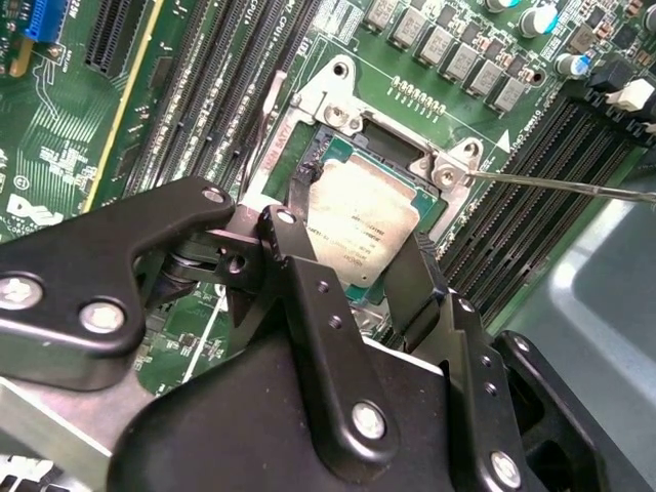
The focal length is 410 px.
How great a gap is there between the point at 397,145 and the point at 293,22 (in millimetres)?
53

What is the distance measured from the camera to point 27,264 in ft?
0.208

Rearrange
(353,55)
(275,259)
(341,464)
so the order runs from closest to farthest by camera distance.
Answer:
(341,464)
(275,259)
(353,55)

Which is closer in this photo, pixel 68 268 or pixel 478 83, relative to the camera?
pixel 68 268

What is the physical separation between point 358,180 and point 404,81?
0.122 feet

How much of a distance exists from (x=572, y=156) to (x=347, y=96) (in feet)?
0.289

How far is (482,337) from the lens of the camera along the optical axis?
10.7 cm

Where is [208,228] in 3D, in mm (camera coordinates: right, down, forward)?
(-29, -4, 101)

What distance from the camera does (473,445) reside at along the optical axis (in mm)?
72

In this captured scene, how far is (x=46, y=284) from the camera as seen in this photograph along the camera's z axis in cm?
6.2

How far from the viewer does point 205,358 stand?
0.182m

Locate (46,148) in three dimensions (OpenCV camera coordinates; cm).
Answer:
(-9.8, -3.3, 14.0)

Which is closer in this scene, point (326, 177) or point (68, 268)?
point (68, 268)

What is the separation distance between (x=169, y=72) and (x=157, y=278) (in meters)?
0.072

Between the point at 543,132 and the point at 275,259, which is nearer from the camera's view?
the point at 275,259

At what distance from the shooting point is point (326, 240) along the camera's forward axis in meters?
0.149

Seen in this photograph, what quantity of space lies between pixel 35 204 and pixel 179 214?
3.65 inches

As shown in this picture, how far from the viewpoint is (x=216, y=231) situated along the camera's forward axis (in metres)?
0.104

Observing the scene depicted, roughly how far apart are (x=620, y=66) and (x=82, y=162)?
0.182 m

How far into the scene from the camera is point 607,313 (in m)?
0.149

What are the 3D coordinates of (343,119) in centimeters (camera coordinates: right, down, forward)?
(0.6, -4.2, 13.8)

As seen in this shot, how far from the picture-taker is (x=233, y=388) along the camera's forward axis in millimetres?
65

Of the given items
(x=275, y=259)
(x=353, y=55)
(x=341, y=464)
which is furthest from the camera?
(x=353, y=55)
